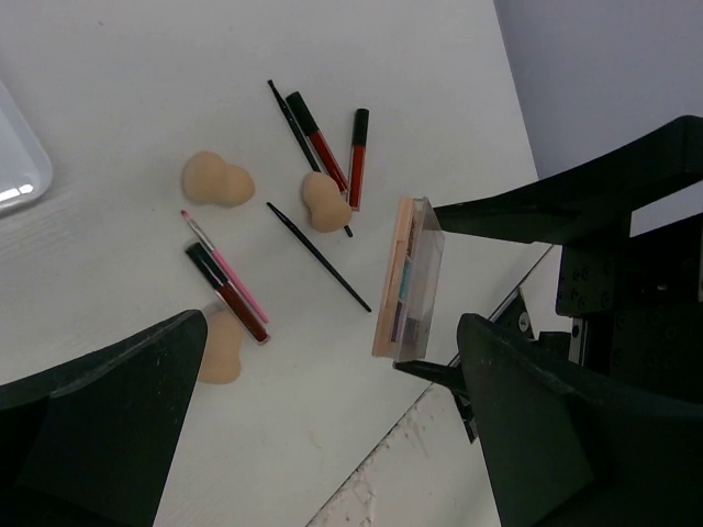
Which of these two is further from the camera: the table among red pencils at [319, 137], the palette at [409, 279]?
Answer:
the table among red pencils
What's the depth of the surface at [30, 120] in this frame (m)?
Answer:
0.266 metres
What distance separates the palette at [409, 279] from the thin black pencil at [319, 255] (m)?
Answer:
0.229 metres
